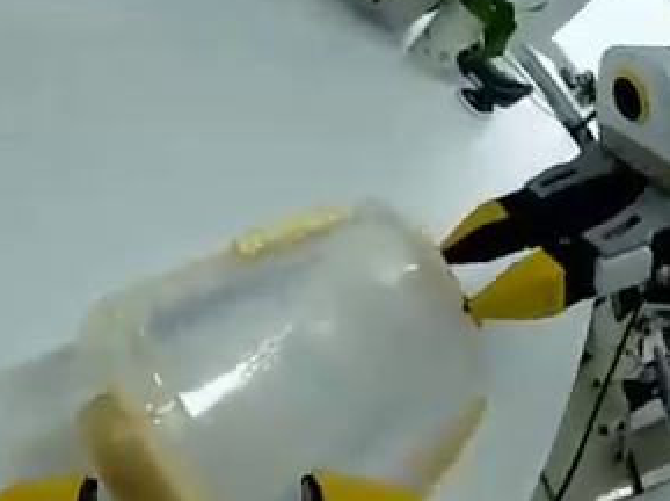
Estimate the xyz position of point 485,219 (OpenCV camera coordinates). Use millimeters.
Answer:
(85, -17, 266)

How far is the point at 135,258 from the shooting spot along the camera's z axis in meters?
0.209

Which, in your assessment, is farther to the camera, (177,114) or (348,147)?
(348,147)

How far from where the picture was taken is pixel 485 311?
229 millimetres

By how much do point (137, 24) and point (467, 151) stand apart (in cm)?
42.9

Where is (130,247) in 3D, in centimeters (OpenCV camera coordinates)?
(-9.2, -0.2, 21.0)

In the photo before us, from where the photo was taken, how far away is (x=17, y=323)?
0.156m

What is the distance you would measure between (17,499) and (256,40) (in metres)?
0.392

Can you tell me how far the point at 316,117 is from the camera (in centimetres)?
38.4

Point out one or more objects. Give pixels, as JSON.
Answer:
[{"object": "clear plastic food container", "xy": [272, 386]}]

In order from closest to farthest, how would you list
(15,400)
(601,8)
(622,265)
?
(15,400), (622,265), (601,8)

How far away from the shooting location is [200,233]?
24.3 cm

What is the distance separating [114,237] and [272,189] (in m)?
0.116

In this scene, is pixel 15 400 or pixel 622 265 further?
pixel 622 265

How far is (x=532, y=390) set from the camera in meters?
0.419

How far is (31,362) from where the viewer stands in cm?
15.4

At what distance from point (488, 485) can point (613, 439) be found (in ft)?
10.520

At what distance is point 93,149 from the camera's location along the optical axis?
0.727 feet
